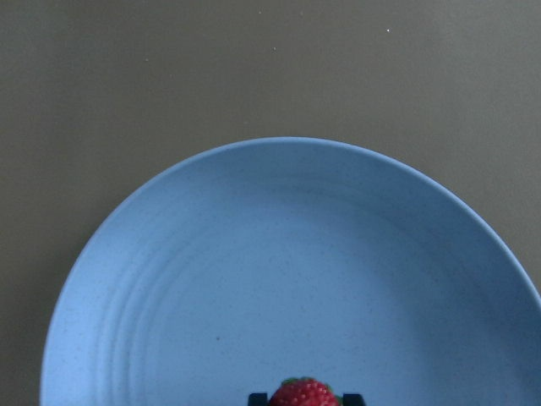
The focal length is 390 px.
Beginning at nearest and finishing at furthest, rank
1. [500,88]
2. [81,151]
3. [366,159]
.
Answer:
[366,159]
[500,88]
[81,151]

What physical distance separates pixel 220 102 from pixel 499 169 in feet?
0.48

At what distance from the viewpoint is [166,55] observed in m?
0.23

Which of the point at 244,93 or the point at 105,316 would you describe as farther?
the point at 244,93

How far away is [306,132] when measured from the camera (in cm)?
20.5

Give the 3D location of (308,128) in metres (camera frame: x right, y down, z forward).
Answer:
(0.020, -0.038, 0.204)

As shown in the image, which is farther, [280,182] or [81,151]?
[81,151]

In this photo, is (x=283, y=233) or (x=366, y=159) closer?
(x=366, y=159)

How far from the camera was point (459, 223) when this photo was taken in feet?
0.54

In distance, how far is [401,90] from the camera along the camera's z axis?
0.651ft

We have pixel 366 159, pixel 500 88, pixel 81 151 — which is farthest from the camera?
pixel 81 151

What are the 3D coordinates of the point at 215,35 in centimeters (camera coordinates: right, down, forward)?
(-3.1, -9.4, 22.1)

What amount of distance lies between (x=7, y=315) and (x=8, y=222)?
5.4 centimetres

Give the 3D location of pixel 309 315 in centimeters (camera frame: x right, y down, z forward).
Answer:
(1.8, 5.4, 18.7)

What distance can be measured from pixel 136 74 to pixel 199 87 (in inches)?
1.57

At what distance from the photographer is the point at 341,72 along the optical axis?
0.673 ft

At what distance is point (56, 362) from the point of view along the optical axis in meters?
0.18

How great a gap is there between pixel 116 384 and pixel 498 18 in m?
0.26

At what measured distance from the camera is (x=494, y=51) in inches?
7.58

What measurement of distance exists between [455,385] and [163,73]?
0.22 meters

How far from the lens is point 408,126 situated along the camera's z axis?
0.641 feet

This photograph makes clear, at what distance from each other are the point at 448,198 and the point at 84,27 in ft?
0.74

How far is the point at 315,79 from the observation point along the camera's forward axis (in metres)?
0.21
